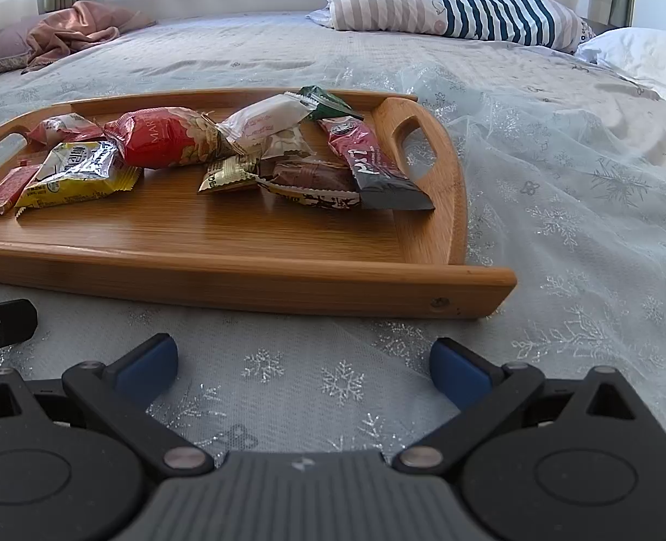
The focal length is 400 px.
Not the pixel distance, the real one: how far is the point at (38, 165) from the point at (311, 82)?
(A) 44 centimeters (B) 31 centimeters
(B)
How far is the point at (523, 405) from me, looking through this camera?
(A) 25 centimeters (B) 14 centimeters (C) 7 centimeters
(C)
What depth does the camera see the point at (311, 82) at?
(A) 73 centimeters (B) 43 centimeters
(B)
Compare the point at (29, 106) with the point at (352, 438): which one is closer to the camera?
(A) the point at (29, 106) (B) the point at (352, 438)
(B)
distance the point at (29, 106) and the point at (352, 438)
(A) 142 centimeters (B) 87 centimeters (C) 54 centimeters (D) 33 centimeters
(C)
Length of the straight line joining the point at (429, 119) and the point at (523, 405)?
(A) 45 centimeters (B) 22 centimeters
(B)
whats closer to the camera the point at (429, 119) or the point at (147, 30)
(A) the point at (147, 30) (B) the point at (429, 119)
(B)
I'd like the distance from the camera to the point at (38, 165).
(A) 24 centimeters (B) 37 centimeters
(A)
